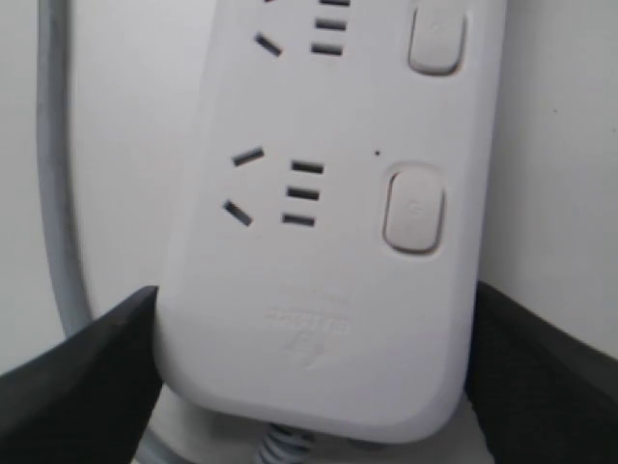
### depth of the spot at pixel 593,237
Close to 13.5 cm.

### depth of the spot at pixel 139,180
Close to 14.8 cm.

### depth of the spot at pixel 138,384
Close to 9.9 cm.

